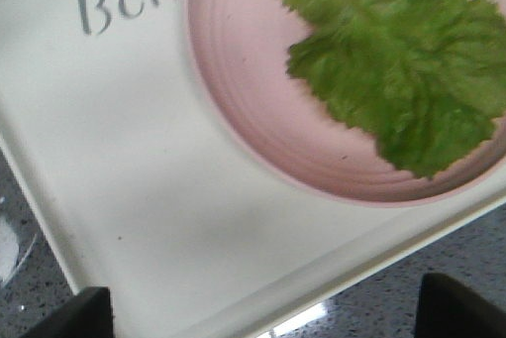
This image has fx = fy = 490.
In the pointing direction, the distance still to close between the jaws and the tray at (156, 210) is 13.6 cm.
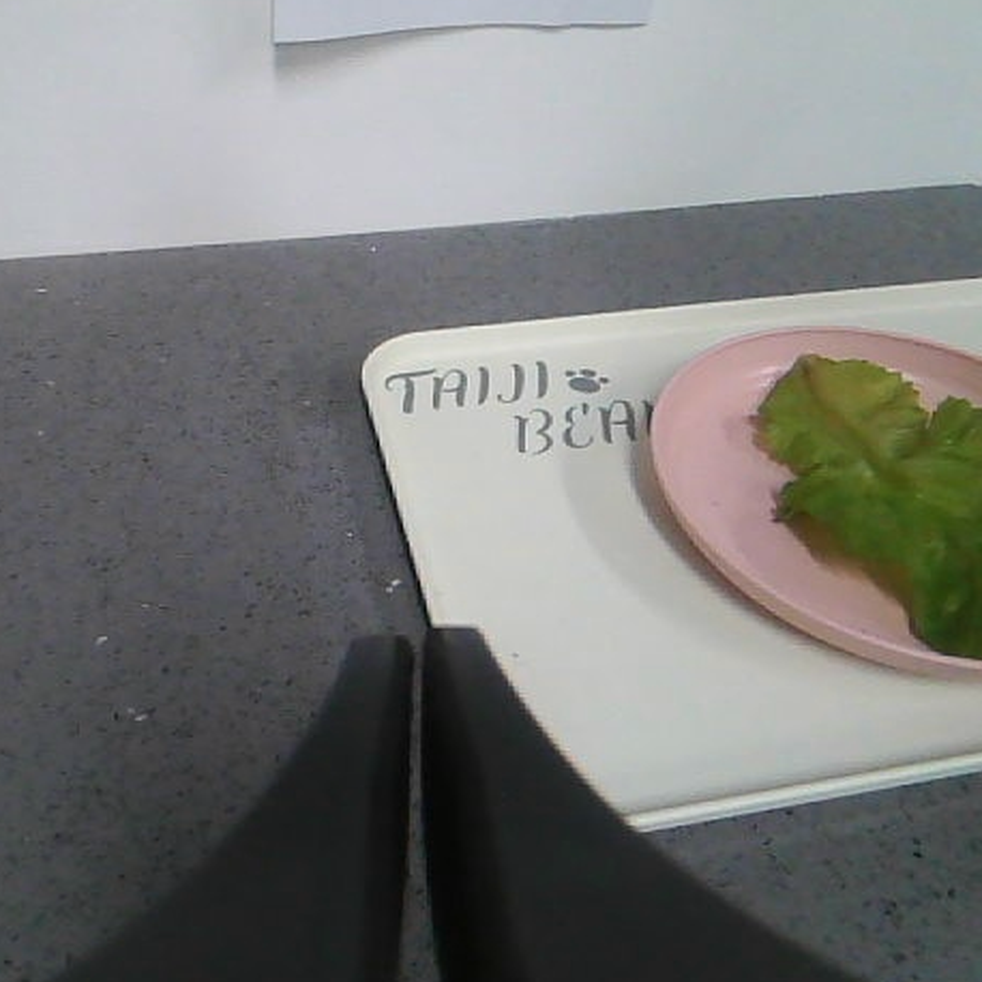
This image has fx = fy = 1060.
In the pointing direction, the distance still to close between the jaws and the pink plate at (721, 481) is 30.7 cm.
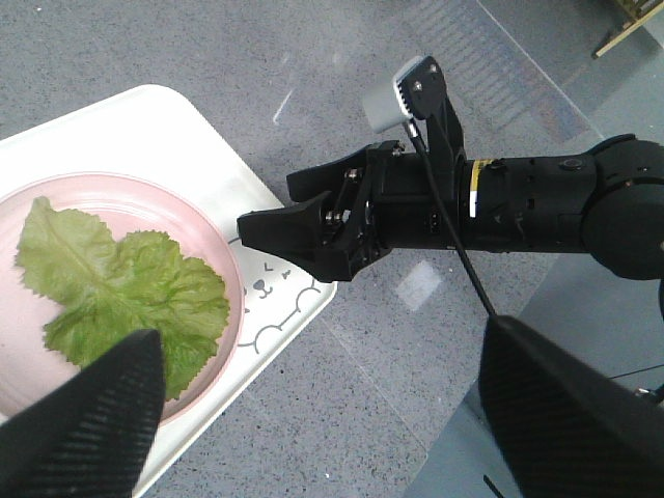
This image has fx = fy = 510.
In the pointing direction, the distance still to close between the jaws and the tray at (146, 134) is 35.6 cm.
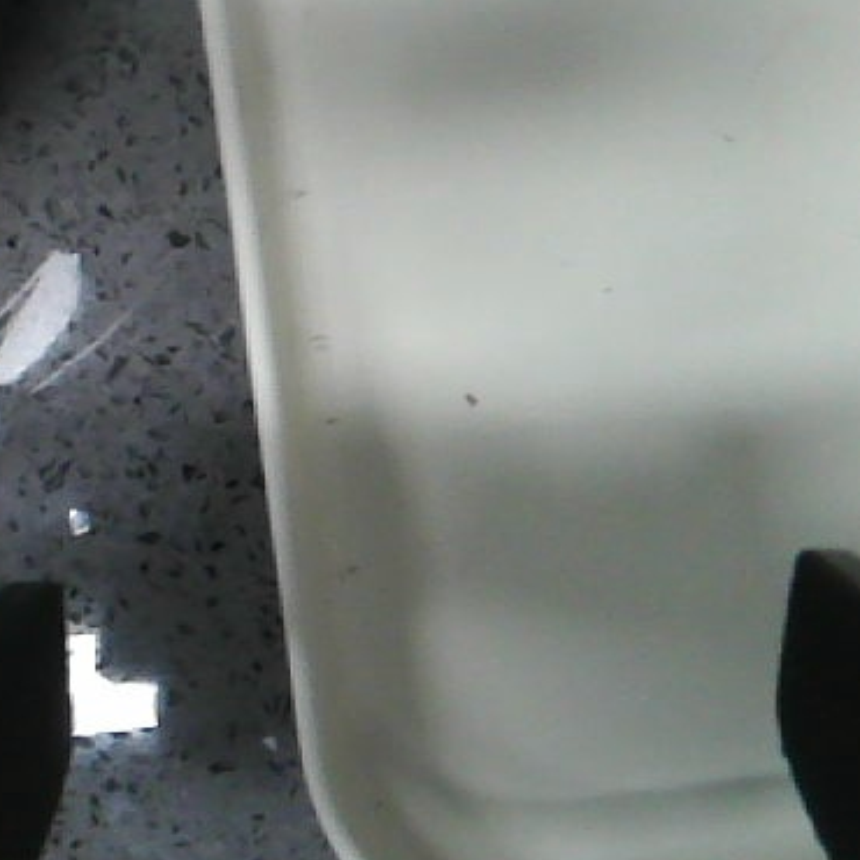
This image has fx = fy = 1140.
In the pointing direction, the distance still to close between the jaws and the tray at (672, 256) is 5.3 cm.
